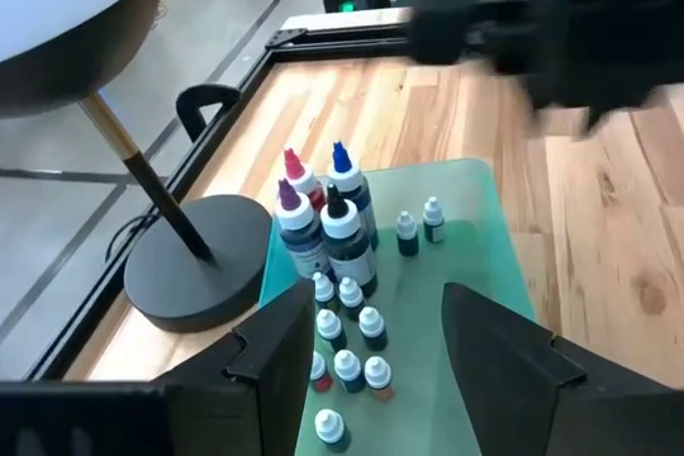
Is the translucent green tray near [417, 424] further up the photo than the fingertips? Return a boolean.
False.

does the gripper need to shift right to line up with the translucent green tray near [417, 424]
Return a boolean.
True

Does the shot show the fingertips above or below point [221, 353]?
Above.

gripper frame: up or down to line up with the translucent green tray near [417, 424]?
Down.

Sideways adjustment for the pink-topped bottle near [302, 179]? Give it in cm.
Left by 4.8 cm.

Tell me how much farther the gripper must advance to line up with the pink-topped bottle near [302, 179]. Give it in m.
0.229 m.

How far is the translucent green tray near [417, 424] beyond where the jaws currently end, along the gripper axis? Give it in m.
0.125 m.

